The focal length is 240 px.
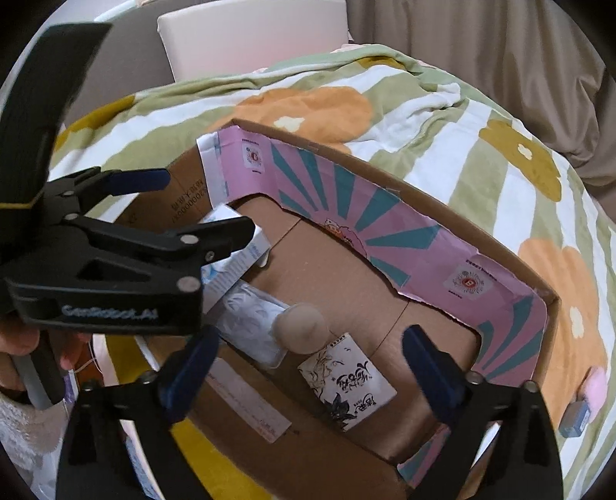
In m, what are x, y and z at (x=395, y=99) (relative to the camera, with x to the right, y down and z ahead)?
(0.156, -0.291, 0.324)

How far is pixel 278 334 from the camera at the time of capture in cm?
18.8

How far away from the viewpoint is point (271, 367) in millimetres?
178

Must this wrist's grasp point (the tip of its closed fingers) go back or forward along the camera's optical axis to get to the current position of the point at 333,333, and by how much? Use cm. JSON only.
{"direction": "forward", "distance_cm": 6.1}

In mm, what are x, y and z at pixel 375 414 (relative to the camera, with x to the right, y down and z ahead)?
(53, 118, 151)

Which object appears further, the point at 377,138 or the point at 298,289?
the point at 377,138

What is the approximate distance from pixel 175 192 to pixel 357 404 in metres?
0.240

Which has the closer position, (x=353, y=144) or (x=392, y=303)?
(x=392, y=303)

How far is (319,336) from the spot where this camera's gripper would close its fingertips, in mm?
64

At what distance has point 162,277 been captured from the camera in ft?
0.200

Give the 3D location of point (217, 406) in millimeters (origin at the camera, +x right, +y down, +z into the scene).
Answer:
(-46, 72, 97)

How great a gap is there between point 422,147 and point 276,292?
0.333m

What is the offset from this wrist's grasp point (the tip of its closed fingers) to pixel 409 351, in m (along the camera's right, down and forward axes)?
(0.045, 0.003, -0.035)

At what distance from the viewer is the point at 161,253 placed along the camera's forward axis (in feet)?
0.236

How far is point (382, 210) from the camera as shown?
15.5 cm

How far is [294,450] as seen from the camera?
3.77 inches

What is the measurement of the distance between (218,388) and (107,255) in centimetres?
9.2

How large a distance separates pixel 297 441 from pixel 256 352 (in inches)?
3.54

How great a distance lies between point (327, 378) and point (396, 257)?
0.103 meters

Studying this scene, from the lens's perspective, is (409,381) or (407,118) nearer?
(409,381)

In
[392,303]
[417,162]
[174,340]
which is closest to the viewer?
[174,340]

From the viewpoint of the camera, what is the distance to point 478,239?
0.362 ft

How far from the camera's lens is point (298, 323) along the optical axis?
0.193 meters

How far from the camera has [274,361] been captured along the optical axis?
0.180m

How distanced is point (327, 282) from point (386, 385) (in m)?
0.104

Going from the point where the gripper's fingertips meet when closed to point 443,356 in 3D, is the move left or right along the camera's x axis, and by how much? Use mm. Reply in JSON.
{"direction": "right", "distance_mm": 52}

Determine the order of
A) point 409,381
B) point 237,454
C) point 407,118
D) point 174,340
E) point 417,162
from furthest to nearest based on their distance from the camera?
point 407,118 → point 417,162 → point 409,381 → point 174,340 → point 237,454
